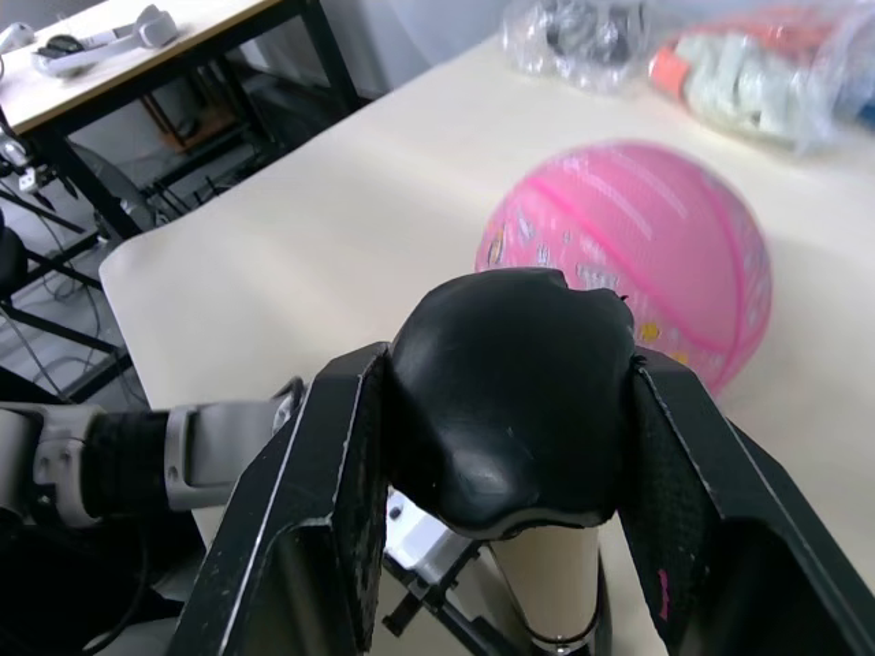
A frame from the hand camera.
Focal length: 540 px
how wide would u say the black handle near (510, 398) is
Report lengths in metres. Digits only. 0.037
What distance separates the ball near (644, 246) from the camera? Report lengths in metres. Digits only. 0.274
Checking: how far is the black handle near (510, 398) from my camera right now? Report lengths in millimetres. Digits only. 75
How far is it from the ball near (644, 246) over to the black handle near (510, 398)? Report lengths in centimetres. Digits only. 22.7
